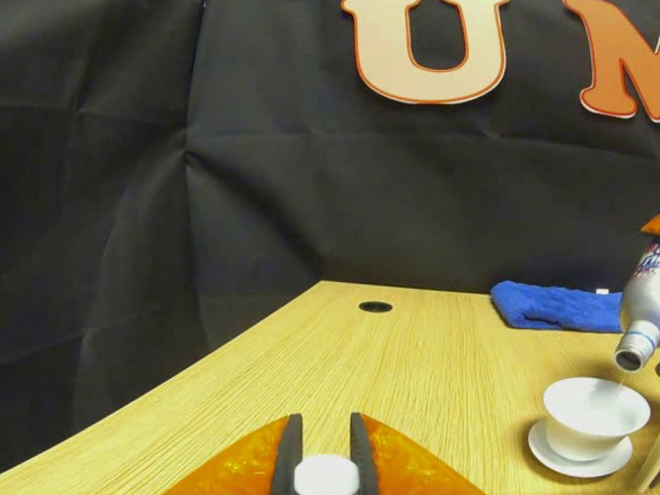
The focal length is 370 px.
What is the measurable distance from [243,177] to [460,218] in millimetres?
443

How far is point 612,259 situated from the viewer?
1.846ft

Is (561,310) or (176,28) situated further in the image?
(176,28)

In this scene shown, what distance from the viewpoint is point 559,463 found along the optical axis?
0.170 meters

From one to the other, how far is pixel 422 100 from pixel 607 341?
572 millimetres

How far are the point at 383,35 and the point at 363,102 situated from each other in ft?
0.578

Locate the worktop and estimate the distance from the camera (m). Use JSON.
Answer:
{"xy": [386, 367], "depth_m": 0.389}

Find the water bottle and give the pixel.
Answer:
[657,293]

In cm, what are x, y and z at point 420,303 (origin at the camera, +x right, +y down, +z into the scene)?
(16.6, 11.5, 63.8)

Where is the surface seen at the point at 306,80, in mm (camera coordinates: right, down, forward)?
(-46, -392, 672)

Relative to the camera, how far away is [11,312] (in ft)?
1.107

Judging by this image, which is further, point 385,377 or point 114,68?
point 114,68

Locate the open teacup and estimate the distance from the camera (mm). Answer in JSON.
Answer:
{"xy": [596, 415], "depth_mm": 169}

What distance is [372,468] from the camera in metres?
0.092

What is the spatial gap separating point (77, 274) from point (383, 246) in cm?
56.0

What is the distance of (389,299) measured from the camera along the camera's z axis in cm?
66.9

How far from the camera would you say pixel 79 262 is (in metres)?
0.455

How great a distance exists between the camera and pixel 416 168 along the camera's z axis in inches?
26.03

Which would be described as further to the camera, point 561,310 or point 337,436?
point 561,310

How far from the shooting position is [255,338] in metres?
0.465
